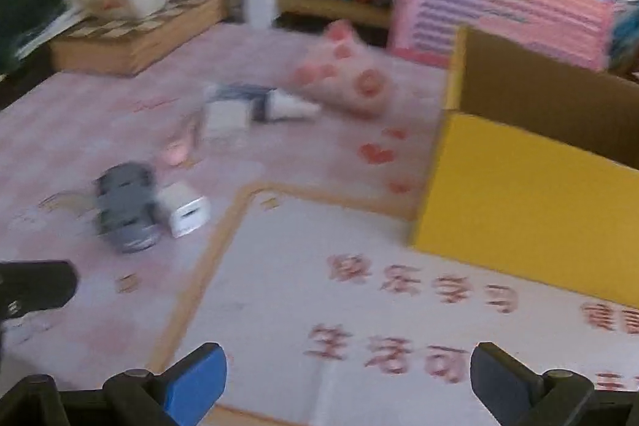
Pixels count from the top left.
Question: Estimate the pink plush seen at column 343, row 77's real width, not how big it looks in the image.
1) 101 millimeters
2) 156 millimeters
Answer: 1

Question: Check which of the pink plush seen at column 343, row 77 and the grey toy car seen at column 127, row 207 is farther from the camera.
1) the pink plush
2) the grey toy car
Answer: 1

